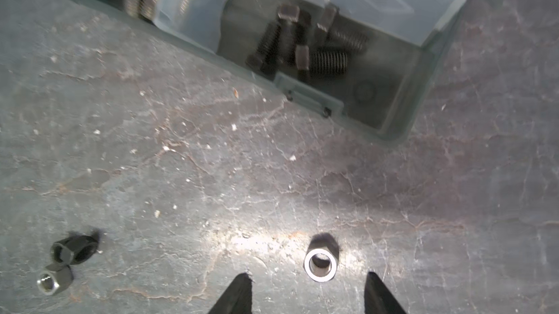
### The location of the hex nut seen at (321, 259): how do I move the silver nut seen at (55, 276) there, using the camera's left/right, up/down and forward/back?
0.243 metres right / 0.029 metres up / 0.035 metres back

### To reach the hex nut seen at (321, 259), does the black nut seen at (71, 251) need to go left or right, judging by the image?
Right

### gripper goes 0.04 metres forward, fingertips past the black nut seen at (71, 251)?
No

